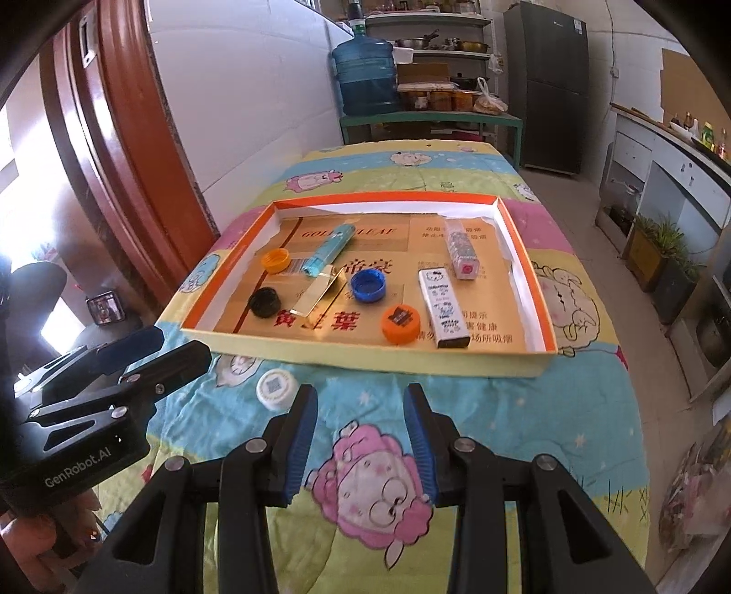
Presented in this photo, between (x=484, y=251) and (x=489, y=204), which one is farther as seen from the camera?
(x=489, y=204)

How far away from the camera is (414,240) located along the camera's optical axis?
296mm

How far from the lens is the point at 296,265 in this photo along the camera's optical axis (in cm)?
29.1

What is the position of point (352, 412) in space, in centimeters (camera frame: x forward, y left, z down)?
(18.2, 0.7, 6.3)

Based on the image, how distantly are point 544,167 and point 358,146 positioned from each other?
6.410 ft

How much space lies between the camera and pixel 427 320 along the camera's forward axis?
8.74 inches

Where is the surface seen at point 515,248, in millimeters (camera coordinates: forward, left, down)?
(243, -151, -70)

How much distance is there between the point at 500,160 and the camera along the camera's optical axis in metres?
0.479

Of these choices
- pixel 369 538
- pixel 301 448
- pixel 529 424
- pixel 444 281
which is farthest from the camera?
pixel 444 281

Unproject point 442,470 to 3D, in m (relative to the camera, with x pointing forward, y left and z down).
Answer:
(0.071, -0.023, 0.044)

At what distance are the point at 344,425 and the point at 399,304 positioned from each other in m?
0.101

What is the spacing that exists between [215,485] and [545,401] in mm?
199

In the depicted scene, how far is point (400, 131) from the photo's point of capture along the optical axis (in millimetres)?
1630

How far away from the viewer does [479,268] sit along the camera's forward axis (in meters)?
0.254

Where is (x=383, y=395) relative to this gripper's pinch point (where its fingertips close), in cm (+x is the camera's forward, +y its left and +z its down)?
(5.7, -1.3, 1.5)

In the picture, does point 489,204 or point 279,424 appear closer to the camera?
point 279,424

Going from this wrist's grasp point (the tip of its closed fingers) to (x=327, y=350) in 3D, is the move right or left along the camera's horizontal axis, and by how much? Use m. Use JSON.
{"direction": "left", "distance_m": 0.025}

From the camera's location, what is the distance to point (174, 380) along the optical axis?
0.363ft

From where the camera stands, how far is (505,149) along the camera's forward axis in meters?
1.892

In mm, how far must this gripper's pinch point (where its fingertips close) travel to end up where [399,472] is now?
64

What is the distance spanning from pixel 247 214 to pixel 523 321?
431 mm

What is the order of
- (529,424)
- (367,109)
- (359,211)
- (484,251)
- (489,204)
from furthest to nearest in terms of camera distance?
(367,109) > (359,211) > (489,204) > (484,251) > (529,424)

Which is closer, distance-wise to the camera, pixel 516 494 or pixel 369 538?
pixel 516 494

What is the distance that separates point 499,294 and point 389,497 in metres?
0.189

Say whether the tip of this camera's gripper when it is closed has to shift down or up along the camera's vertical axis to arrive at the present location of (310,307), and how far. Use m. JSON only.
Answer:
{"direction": "up", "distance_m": 0.046}

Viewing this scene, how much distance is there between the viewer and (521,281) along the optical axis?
8.84 inches

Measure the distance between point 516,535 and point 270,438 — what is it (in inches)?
5.97
